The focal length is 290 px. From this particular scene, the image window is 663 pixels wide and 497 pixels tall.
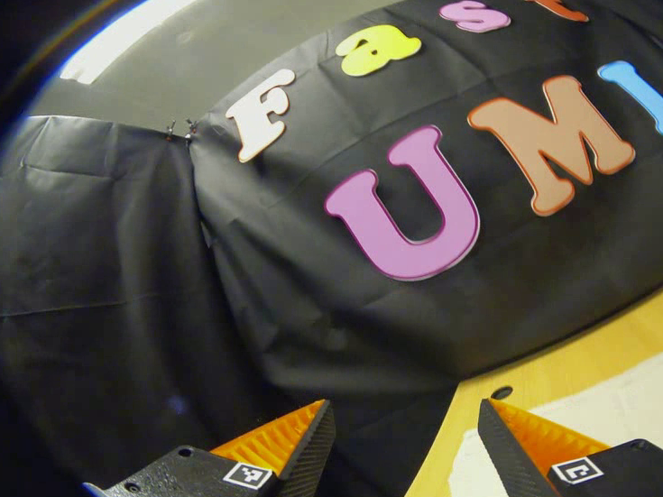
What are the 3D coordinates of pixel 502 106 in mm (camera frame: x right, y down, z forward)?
(325, -353, 457)

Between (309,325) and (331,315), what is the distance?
0.07m

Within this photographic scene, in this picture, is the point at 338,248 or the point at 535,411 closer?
the point at 535,411

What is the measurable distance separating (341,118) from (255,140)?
0.28 meters

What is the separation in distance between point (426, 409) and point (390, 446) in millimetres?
161

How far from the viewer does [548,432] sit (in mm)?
69

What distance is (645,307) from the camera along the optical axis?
1.094 feet

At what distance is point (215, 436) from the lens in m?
0.47

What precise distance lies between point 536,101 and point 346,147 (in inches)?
17.33

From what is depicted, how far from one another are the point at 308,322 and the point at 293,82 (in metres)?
0.76

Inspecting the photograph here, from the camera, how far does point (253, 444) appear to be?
0.295 ft

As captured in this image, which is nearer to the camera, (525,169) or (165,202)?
(525,169)

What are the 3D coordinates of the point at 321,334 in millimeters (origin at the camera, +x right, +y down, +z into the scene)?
(-31, 234, 676)

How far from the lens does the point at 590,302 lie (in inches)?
16.53

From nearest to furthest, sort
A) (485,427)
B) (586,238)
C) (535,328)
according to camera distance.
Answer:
1. (485,427)
2. (586,238)
3. (535,328)

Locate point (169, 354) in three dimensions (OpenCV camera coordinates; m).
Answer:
(-0.386, 0.245, 0.539)

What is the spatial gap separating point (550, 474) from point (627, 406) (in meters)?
0.38

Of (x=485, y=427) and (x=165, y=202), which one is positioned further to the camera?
(x=165, y=202)

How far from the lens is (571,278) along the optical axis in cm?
43.0

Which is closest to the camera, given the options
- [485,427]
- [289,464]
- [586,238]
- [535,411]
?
[289,464]

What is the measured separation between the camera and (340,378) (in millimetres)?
659

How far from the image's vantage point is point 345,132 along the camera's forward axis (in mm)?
629

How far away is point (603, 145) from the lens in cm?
35.9
